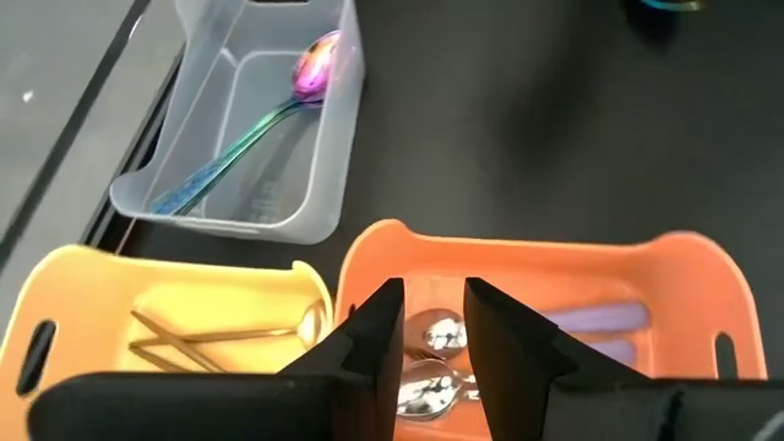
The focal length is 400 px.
how far forward must the claw go to be level with the yellow bin at x=74, y=305 -> 0.136 m.
Is the yellow bin at x=74, y=305 positioned to the left or right of the gripper in this frame? -> Left.
By how much should the gripper move forward to bring its tips level with the iridescent spoon at x=265, y=123? -> 0.225 m.
What lateral offset do the fingertips have to make up to be aligned with the iridescent spoon at x=265, y=123? -> Left 0.114 m.
